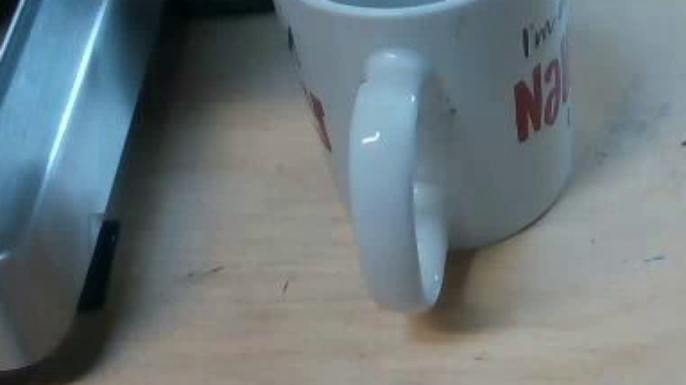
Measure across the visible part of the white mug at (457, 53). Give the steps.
True size ≈ 7.5 cm
Edge pixels: (308, 102), (565, 18)
Apparent size = √((565 - 308)² + (102 - 18)²) = 270 px
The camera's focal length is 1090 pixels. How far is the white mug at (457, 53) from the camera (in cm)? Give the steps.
Distance = focal length · true size / apparent size = 1090 · 7.5 / 270 = 30.3 cm
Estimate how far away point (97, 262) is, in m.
0.34
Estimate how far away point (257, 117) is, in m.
0.39
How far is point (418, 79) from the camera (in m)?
0.27
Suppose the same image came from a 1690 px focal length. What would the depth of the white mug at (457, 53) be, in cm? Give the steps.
Distance = focal length · true size / apparent size = 1690 · 7.5 / 270 = 46.9 cm
